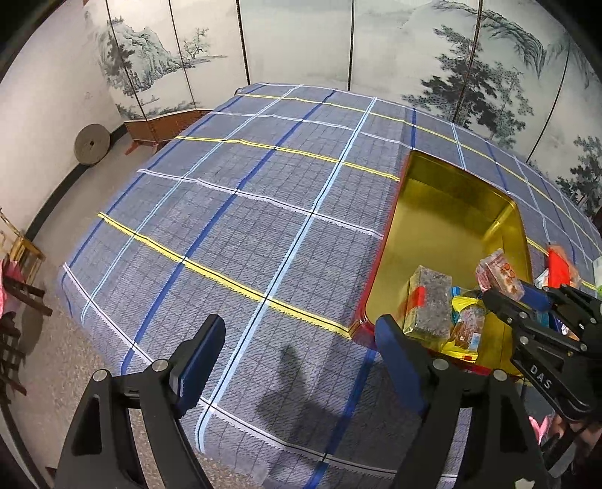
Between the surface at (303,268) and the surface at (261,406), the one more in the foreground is the surface at (261,406).
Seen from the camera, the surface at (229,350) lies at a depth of 18.0 centimetres.
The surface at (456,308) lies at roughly 17.0 centimetres from the camera.
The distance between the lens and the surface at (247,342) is 18.3 centimetres.
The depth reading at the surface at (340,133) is 35.2 centimetres.
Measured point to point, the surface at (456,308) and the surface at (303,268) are 15.1 centimetres apart.
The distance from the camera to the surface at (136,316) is 19.2 centimetres.
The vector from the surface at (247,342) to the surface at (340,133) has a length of 34.8 centimetres.
